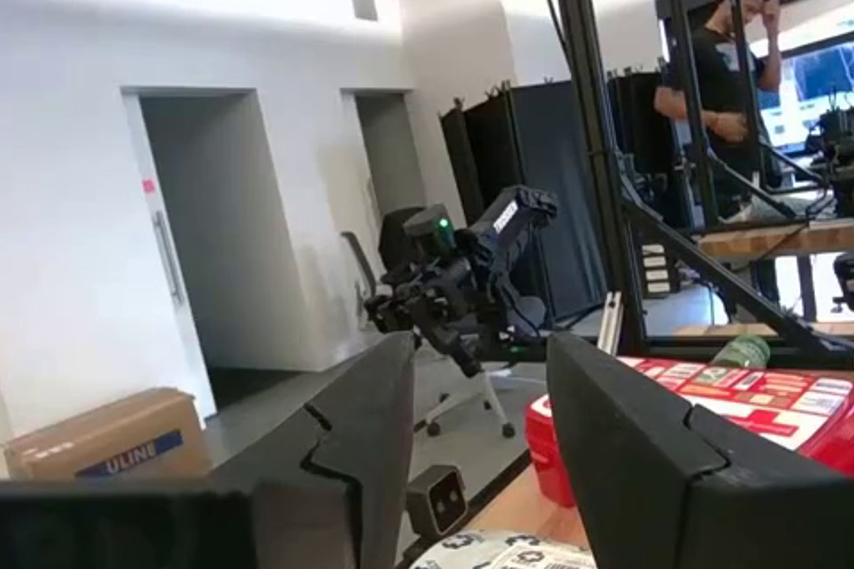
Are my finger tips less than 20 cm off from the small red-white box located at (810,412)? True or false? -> false
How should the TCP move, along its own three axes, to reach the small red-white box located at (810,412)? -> right: 25.9 cm / down: 19.1 cm / forward: 26.1 cm
